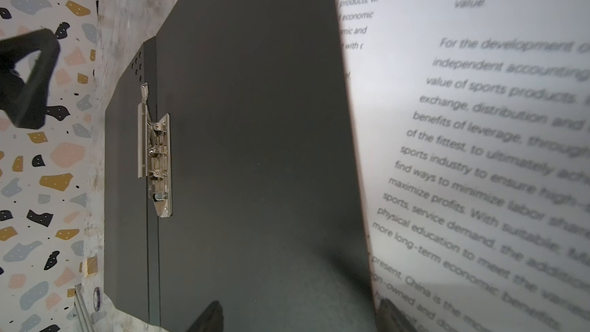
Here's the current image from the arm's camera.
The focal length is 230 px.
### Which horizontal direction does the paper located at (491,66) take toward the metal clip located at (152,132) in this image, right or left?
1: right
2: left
2

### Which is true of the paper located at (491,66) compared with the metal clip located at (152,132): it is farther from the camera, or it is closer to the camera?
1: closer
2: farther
1

